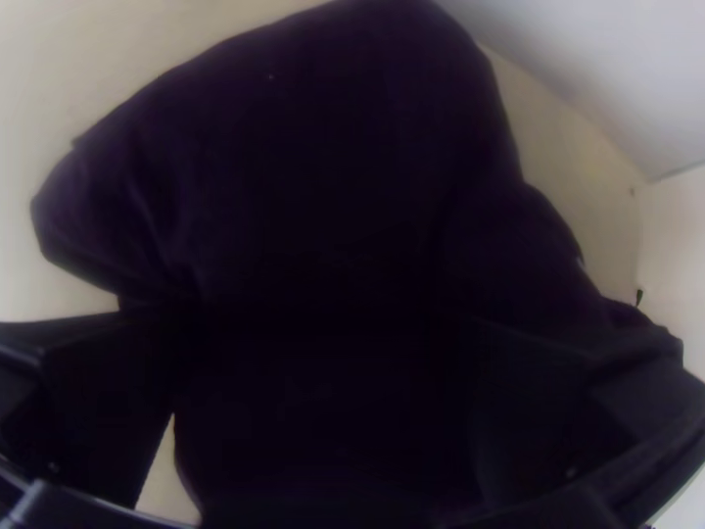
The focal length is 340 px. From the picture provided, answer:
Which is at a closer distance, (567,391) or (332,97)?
(567,391)

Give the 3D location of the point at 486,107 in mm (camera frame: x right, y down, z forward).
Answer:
(54, -59, 114)

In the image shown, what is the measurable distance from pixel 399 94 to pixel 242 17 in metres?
0.078

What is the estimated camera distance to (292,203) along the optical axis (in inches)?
4.18

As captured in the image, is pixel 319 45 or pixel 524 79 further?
pixel 524 79

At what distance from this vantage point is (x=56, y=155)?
9.5 centimetres

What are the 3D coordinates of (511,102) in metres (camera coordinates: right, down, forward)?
(0.079, -0.075, 0.136)

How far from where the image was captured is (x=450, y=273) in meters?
0.112

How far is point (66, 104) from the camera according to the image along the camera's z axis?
3.74 inches

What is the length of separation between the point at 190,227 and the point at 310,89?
0.209ft

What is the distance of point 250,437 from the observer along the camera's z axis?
0.096 meters

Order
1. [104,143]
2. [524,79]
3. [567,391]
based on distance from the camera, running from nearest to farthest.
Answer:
[567,391], [104,143], [524,79]

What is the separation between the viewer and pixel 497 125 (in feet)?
0.378

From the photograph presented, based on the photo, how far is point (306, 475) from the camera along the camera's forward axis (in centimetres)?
9.3

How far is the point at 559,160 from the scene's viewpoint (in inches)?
5.59

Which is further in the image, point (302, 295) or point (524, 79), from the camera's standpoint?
point (524, 79)

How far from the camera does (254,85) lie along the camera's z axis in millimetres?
103

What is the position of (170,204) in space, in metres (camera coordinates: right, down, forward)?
(-0.059, -0.019, 0.097)

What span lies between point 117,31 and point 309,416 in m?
0.181

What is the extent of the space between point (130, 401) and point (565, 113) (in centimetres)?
21.9

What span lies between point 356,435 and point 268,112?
11.2 cm

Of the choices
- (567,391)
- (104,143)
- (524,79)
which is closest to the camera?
(567,391)

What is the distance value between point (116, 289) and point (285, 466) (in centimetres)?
8.1
